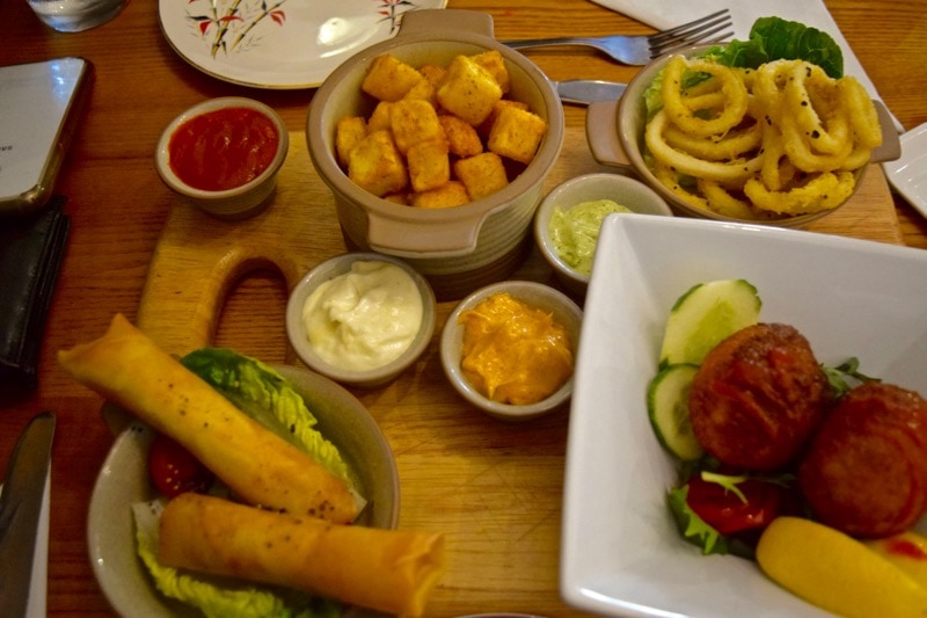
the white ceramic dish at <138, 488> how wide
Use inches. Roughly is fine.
5 in

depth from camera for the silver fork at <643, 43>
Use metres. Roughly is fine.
0.59 m

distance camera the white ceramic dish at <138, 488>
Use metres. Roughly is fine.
0.40 m

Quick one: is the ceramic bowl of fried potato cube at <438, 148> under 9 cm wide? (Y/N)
N

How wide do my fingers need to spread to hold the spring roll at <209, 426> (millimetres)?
25 mm

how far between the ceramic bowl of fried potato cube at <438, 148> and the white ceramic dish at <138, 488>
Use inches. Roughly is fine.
8 in

